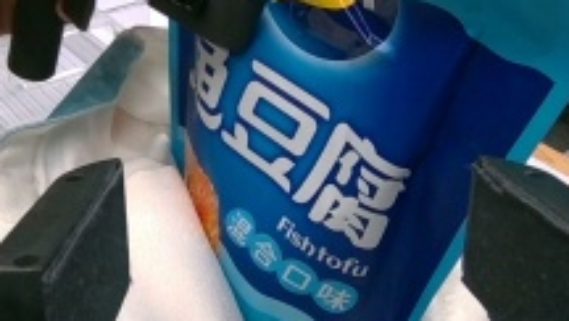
> How far away from the viewer does the pouch seen at (349, 103) sit?
[A] 0.19 m [B] 0.09 m [C] 0.02 m [D] 0.05 m
[A]
> How far away from the viewer does the point at (77, 214) sit?
[A] 0.28 m [B] 0.08 m [C] 0.04 m [D] 0.15 m
[B]
> How far away from the viewer does the point at (520, 106) sit?
[A] 0.24 m [B] 0.15 m
[B]
> How far away from the viewer does the point at (156, 148) sit?
[A] 0.30 m [B] 0.16 m [C] 0.09 m
[A]
> How far away from the viewer does the point at (488, 201) sit?
[A] 0.10 m [B] 0.19 m [C] 0.38 m
[A]
> How far away from the viewer does the point at (557, 3) sit?
[A] 0.13 m [B] 0.07 m
[A]
